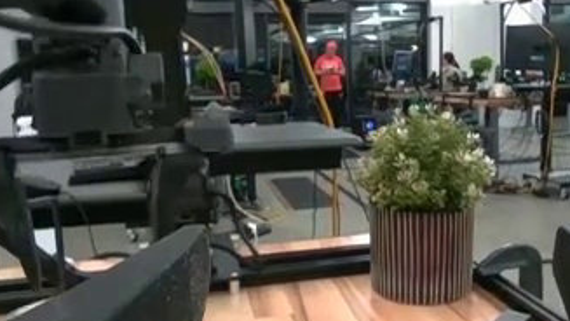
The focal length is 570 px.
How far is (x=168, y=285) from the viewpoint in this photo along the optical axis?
8.8 cm

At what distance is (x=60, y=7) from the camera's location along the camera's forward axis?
0.309 meters

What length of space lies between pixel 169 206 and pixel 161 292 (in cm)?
29.9

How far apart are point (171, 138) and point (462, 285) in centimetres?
45.0

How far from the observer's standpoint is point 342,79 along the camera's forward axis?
15.954 feet

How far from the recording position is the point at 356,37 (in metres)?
5.042

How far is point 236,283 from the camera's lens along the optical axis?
760mm

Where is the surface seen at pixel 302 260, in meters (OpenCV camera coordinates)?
(0.027, 0.142, 0.808)

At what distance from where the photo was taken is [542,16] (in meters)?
4.756

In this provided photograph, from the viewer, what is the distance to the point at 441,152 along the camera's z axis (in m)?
0.640

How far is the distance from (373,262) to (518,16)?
4.768m

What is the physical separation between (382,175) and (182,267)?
1.942ft

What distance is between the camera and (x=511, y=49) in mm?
4729

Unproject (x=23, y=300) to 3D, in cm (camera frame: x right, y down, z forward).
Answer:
(-31.3, 16.9, 71.5)

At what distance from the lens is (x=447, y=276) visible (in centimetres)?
66.9

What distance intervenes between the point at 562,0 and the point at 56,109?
17.604ft

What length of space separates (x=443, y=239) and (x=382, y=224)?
0.076 metres

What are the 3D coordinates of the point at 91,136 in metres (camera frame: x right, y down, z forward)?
(-0.115, -0.014, 0.350)
